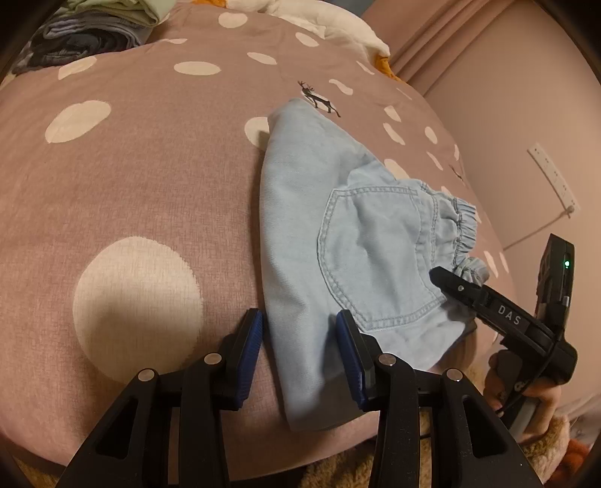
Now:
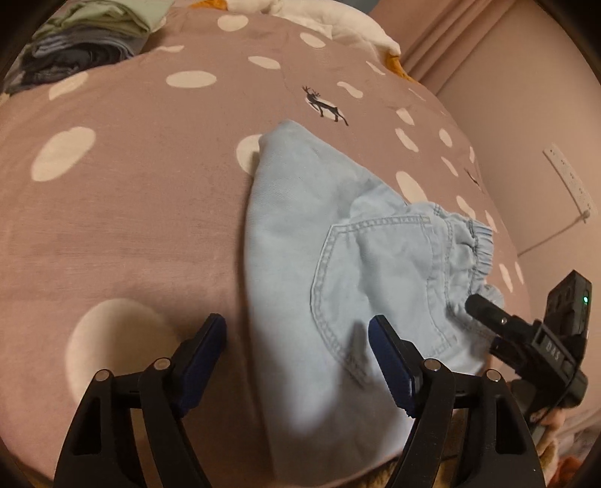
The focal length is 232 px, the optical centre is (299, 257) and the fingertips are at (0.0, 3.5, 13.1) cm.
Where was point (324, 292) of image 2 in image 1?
[327, 244]
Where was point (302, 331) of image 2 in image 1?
[309, 273]
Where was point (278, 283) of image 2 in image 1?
[290, 229]
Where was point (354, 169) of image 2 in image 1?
[353, 143]
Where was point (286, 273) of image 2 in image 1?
[297, 221]
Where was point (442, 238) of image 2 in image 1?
[428, 210]
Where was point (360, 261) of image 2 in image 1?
[358, 221]
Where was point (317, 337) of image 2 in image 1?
[322, 281]
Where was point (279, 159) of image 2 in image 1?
[291, 129]
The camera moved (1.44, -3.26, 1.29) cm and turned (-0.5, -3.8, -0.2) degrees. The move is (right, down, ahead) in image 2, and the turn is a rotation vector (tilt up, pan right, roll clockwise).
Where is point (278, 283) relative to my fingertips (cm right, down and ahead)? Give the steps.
In image 1: (290, 229)
Lens distortion: small
With the camera's turn undone = (290, 229) rotated by (0.5, 3.8, 0.2) degrees = (305, 227)
Shift in y = 227 − 283 = -56 px
Pixels from centre = 227 − 257 = -30 px
Depth = (focal length × move down − pixels from centre × move ahead) / shift = (232 × (-3.26) − (-30) × 1.29) / (-56) = (-756.32 − (-38.7)) / (-56) = -717.62 / (-56) = 12.8 cm
Right of the camera = (x − centre x) × depth / focal length = (278 − 299) × 12.8 / 232 = -1.2 cm
Down from the camera = (y − centre y) × depth / focal length = (283 − 257) × 12.8 / 232 = 1.4 cm
Offset = (right, down, depth) − fingertips = (-1.2, 1.4, 12.8) − (0.0, 3.5, 13.1) = (-1.2, -2.1, -0.3) cm
Would closing now pinch that exact spot? no
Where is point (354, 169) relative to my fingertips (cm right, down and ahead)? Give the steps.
In image 1: (353, 143)
Lens distortion: too large to triangulate
Depth by eye ≈ 15.6 cm
Right of the camera ≈ 4.0 cm
Down from the camera ≈ -6.4 cm
Offset = (right, down, depth) − fingertips = (4.0, -6.4, 15.6) − (0.0, 3.5, 13.1) = (4.0, -9.9, 2.5) cm
Would closing now pinch that exact spot? no
